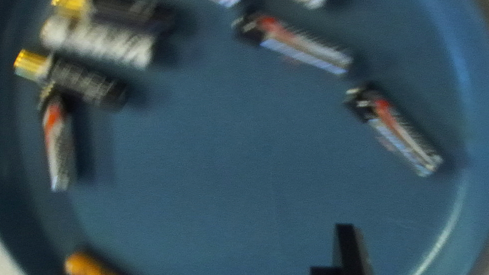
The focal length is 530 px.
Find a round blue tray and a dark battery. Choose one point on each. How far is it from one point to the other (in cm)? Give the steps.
Round blue tray: at (235, 161), depth ≈ 26.2 cm
Dark battery: at (84, 83), depth ≈ 24.2 cm
Difference in the image plane ≈ 7.5 cm
Depth difference = 26.2 − 24.2 = 2.0 cm
Distance = √(difference in the image plane² + depth difference²) = √(7.5² + 2.0²) = 7.8 cm
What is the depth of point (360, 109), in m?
0.232
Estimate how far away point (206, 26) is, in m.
0.237
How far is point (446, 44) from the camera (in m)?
0.226
